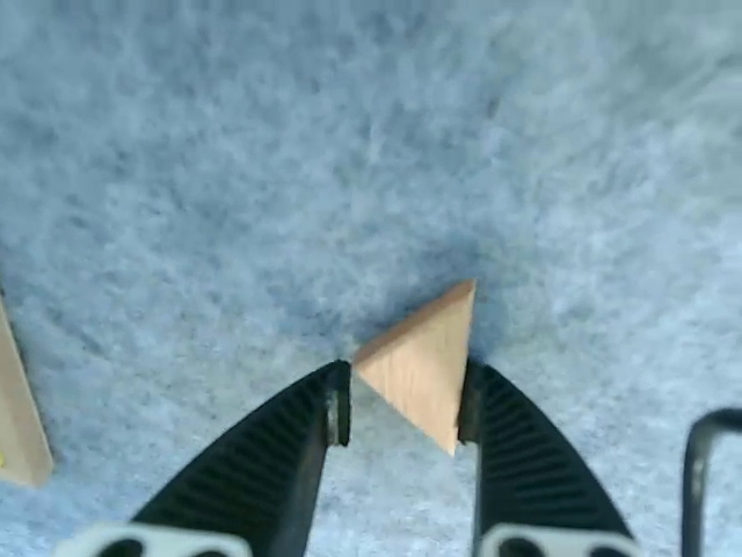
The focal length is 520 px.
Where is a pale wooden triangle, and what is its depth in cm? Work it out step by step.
Pixel: (420, 354)
Endpoints: (354, 355), (465, 367)
Apparent span = √((465 - 354)² + (367 - 355)²) = 112 px
Actual span ≈ 2.4 cm
Distance from the camera = focal length × actual span / apparent span = 520 × 2.4 / 112 = 11.1 cm
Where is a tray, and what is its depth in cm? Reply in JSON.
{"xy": [17, 435], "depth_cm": 15.0}
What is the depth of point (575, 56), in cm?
7.5
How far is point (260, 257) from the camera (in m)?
0.106
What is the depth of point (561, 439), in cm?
9.5
